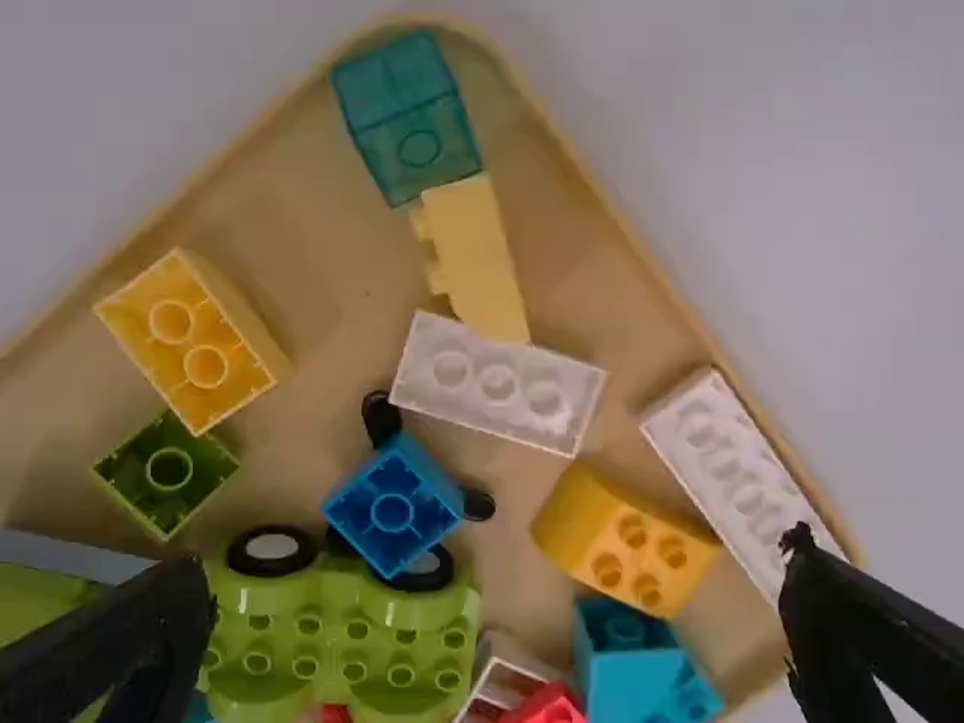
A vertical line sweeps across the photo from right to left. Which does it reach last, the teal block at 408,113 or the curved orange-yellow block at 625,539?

The teal block

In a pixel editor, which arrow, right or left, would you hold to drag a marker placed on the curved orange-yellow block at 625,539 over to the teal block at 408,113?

Left

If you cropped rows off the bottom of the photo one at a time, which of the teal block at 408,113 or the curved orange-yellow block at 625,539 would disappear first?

The curved orange-yellow block

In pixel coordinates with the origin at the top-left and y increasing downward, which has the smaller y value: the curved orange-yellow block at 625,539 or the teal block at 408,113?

The teal block

